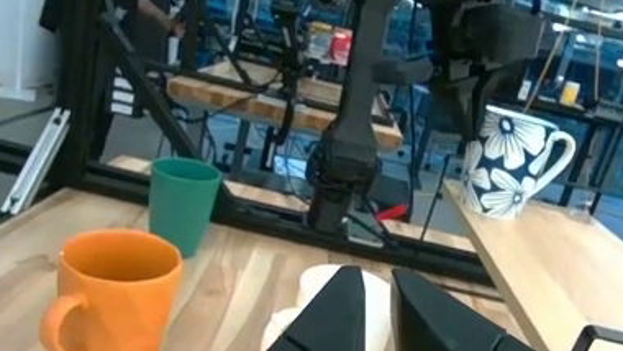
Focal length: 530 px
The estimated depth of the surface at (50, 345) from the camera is 0.354 m.
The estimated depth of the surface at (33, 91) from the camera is 3.717 m.
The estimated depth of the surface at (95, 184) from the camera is 0.746 m.
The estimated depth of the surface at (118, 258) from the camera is 0.438 m.
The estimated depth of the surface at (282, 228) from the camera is 0.738 m.
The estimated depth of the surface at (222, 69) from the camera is 1.965 m.
